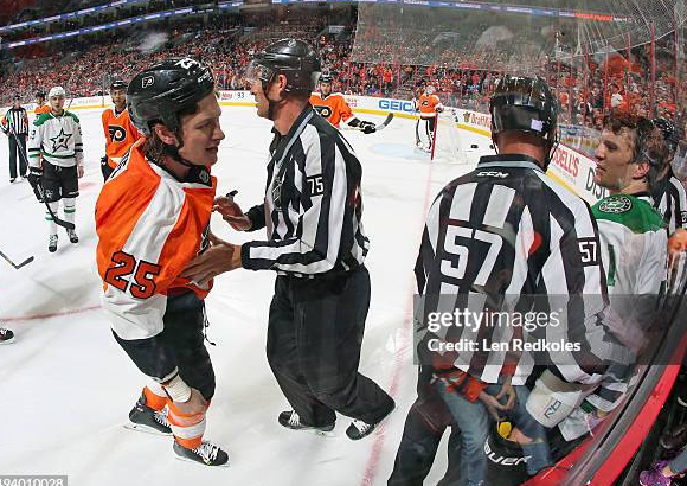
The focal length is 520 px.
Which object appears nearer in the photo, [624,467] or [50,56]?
[624,467]

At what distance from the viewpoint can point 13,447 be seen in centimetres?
142

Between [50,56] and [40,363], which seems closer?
[40,363]

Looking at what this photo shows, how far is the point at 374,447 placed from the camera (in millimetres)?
1217

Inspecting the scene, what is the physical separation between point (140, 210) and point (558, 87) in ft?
2.56

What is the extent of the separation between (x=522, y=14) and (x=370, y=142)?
1091mm

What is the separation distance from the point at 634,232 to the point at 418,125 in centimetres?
99

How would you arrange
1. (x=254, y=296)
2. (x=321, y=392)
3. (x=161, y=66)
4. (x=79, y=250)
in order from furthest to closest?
(x=79, y=250) > (x=254, y=296) > (x=321, y=392) > (x=161, y=66)

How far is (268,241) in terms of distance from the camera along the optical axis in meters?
1.08

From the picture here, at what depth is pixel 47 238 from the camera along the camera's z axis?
2.55 metres

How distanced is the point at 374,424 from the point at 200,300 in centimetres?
52

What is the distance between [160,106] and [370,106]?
1272 millimetres

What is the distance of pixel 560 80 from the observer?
2.84ft

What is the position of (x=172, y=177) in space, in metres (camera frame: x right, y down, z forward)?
(-0.33, -0.13, 1.02)

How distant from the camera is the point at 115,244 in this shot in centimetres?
102

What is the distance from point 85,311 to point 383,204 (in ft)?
4.07

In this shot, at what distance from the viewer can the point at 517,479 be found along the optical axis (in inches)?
37.0

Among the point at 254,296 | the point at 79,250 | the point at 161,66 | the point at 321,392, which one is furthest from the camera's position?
the point at 79,250

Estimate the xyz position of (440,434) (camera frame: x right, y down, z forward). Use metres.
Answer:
(0.18, 0.36, 0.98)

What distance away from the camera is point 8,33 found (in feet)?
9.09

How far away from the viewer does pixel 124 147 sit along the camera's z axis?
1.29 metres

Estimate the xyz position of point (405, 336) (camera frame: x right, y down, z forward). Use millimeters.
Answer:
(159, 238, 1323)

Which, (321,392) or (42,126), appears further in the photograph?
(42,126)
